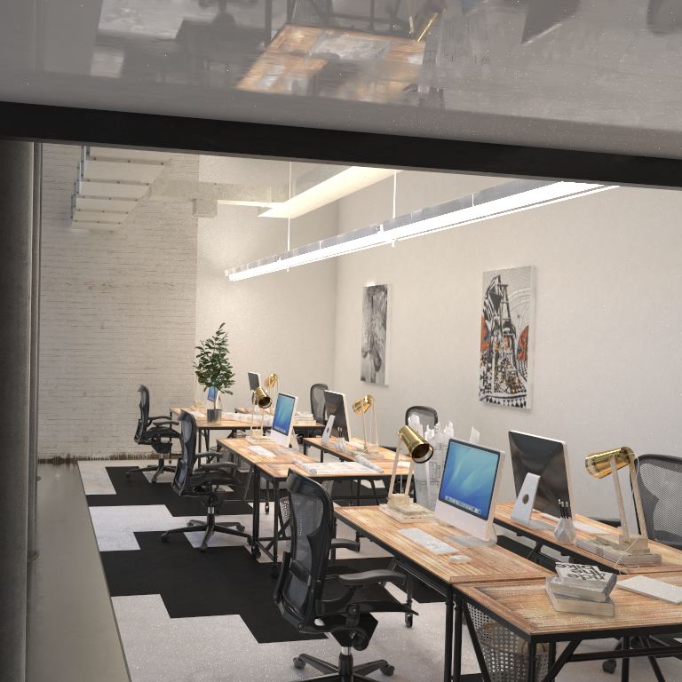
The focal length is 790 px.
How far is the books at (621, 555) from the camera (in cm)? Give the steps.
Edge pixels: (581, 538), (656, 563)
Physical span ≈ 36.9 cm
Span in pixels = √((656 - 581)² + (563 - 538)²) = 79 px
Distance from the camera = focal length · physical span / span in pixels = 790 · 36.9 / 79 = 369.0 cm
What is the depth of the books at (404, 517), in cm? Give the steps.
Edge pixels: (379, 505), (438, 521)
Physical span ≈ 33.7 cm
Span in pixels = √((438 - 379)² + (521 - 505)²) = 61 px
Distance from the camera = focal length · physical span / span in pixels = 790 · 33.7 / 61 = 436.4 cm
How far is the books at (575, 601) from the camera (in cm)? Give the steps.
Edge pixels: (545, 589), (614, 613)
Physical span ≈ 27.8 cm
Span in pixels = √((614 - 545)² + (613 - 589)²) = 73 px
Distance from the camera = focal length · physical span / span in pixels = 790 · 27.8 / 73 = 300.8 cm
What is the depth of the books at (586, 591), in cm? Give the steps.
Edge pixels: (547, 579), (613, 587)
Physical span ≈ 25.7 cm
Span in pixels = √((613 - 547)² + (587 - 579)²) = 66 px
Distance from the camera = focal length · physical span / span in pixels = 790 · 25.7 / 66 = 307.6 cm
